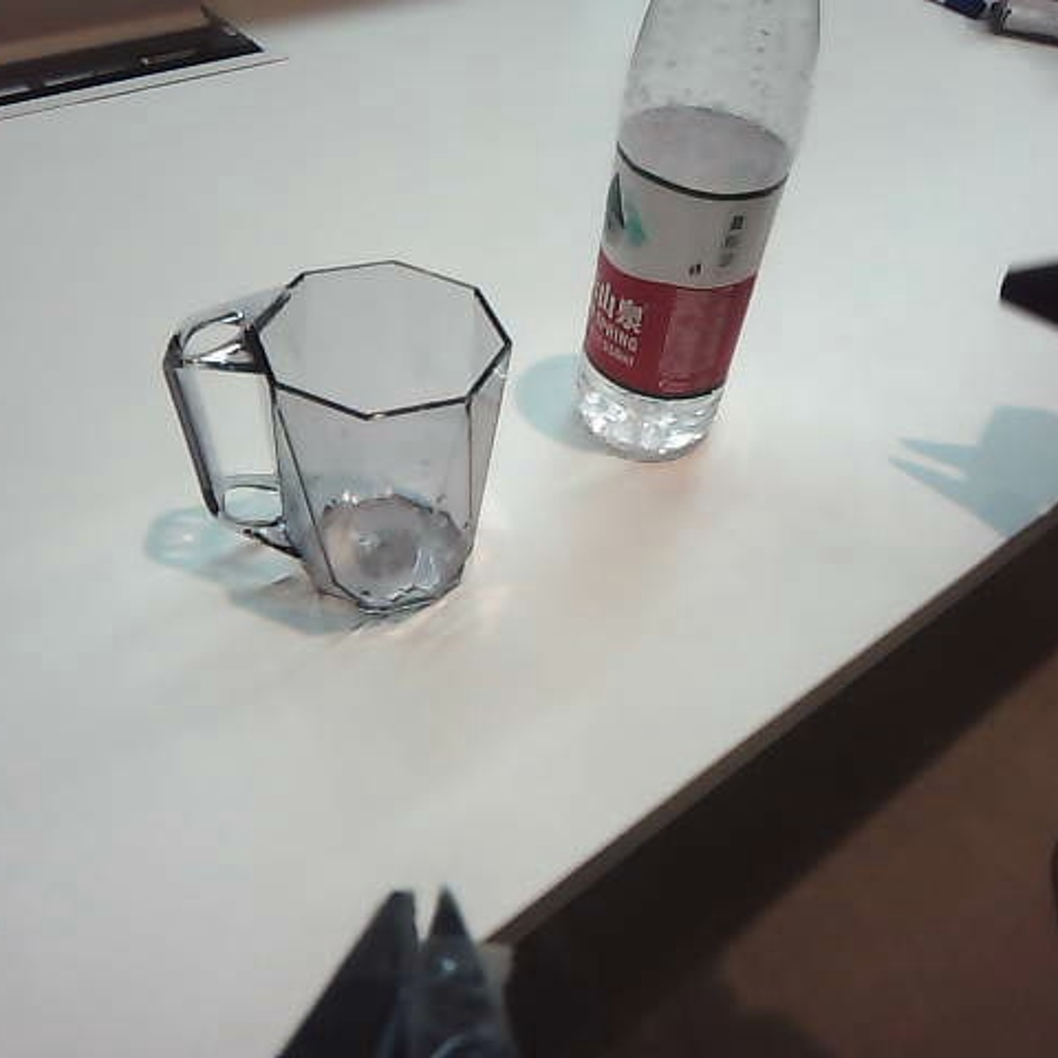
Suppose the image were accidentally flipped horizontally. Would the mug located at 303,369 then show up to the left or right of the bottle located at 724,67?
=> right
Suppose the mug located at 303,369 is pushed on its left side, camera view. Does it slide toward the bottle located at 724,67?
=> yes
